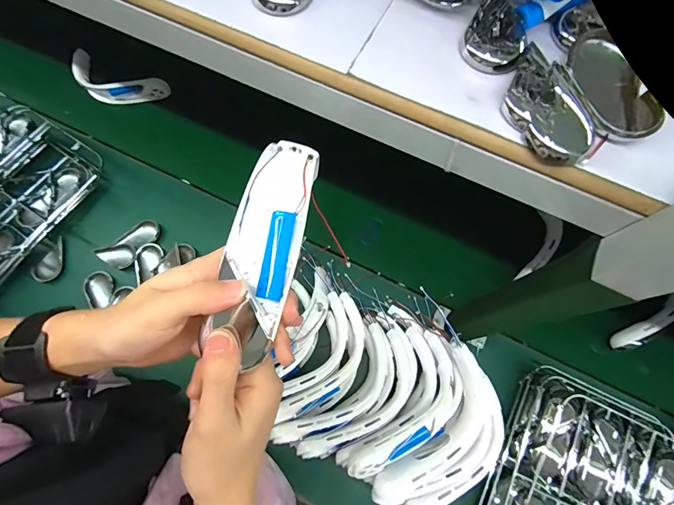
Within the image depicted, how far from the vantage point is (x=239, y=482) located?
0.809ft

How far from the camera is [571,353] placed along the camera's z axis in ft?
2.395

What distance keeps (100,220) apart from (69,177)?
0.311ft

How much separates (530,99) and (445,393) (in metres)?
0.405

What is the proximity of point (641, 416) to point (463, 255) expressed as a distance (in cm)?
38.1

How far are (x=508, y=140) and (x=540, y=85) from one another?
5.1 cm

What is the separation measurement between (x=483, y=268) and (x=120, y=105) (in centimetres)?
85.6

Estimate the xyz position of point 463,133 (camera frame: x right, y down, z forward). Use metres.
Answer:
(0.097, -0.091, 0.282)

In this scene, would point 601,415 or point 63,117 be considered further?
point 63,117

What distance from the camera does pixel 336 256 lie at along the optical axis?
0.725 metres

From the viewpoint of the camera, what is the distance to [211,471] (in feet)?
0.772

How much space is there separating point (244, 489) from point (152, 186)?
69.7 centimetres

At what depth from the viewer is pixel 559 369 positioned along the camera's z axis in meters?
0.625

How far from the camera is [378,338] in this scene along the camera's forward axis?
0.601 m

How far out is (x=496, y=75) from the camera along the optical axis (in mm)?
292

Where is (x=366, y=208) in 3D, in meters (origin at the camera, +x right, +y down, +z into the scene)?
(0.060, -0.090, 0.743)

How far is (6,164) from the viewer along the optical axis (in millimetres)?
706

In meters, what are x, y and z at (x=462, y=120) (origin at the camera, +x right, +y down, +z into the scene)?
(0.093, -0.098, 0.274)

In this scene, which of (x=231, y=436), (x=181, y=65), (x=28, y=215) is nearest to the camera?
(x=231, y=436)

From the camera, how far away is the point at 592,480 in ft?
1.854

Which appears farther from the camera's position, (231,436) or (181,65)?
(181,65)

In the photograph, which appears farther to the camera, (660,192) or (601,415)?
(601,415)

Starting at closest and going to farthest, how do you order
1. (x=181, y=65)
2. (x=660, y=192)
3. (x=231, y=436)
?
(x=231, y=436) < (x=660, y=192) < (x=181, y=65)
